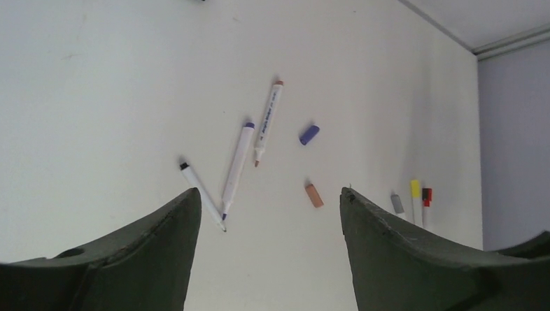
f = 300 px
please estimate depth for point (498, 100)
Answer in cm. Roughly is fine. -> around 73 cm
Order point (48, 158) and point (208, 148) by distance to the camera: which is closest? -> point (48, 158)
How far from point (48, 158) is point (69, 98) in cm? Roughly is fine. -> around 5 cm
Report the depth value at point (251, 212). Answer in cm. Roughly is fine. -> around 34 cm
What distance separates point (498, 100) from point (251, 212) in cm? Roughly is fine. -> around 72 cm
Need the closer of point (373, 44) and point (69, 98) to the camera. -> point (69, 98)
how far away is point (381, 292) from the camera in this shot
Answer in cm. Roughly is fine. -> around 9 cm
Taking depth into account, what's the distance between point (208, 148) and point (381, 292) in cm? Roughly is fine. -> around 25 cm
